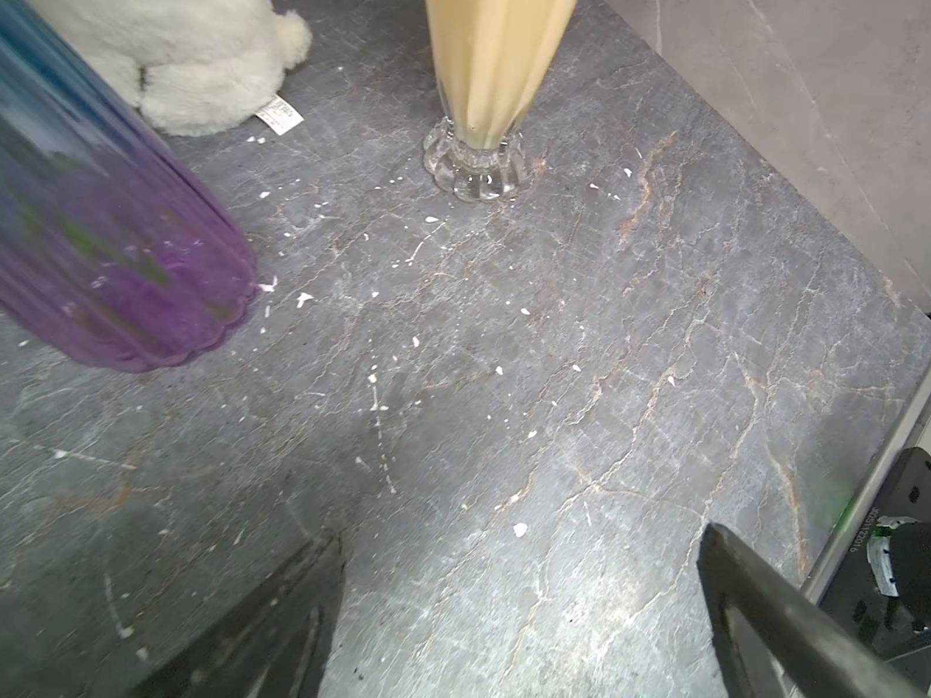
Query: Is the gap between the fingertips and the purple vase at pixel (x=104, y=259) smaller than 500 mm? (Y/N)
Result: Y
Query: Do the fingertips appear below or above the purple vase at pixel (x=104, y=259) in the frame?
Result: below
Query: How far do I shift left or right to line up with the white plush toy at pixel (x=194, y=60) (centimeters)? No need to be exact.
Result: left by 23 cm
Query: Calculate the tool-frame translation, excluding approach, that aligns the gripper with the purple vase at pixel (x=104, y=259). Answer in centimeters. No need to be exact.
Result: left by 19 cm, up by 4 cm
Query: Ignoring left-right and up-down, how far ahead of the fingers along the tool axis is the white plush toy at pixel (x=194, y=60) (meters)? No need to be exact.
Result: 0.26 m
